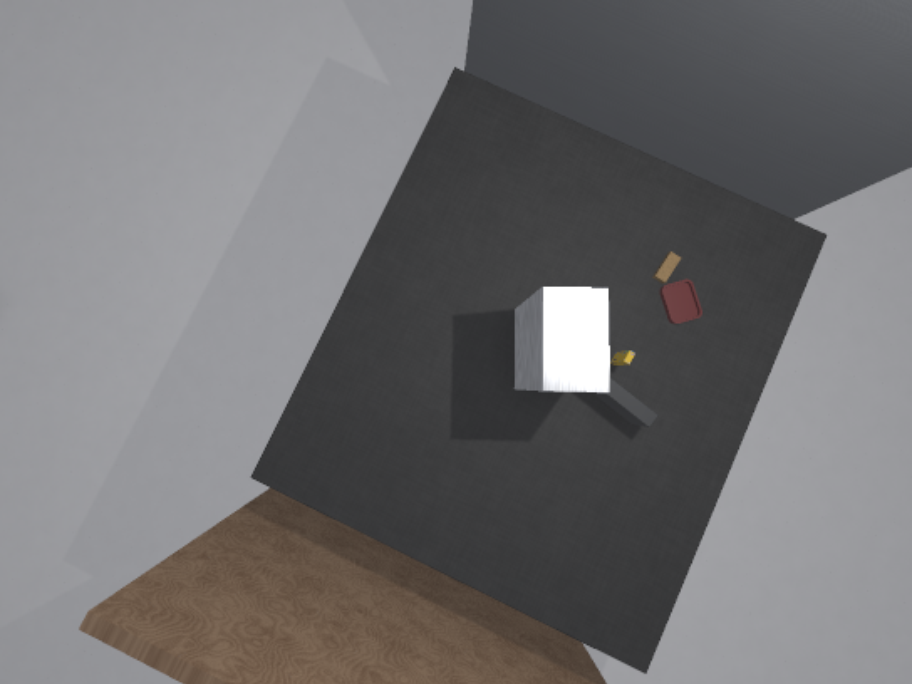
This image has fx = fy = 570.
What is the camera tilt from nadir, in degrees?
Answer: Approx. 5 degrees
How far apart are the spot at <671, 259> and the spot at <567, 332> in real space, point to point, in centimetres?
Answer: Approx. 37.5 centimeters
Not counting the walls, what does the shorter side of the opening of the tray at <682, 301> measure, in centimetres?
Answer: Approx. 5.0 centimeters
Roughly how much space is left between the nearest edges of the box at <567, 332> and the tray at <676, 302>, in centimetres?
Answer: Approx. 17.5 centimeters
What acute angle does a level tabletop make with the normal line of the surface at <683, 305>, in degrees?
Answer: Approx. 90 degrees
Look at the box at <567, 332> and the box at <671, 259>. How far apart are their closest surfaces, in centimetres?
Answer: Approx. 17.1 centimeters
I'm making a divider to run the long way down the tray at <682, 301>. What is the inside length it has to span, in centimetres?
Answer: Approx. 6.5 centimeters
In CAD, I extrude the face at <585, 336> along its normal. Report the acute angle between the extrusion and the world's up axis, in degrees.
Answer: Approx. 0 degrees
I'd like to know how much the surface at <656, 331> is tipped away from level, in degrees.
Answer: Approx. 0 degrees
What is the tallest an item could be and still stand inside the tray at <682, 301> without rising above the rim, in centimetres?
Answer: Approx. 0.9 centimeters
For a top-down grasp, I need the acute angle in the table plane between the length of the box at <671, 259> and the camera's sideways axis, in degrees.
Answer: Approx. 56 degrees
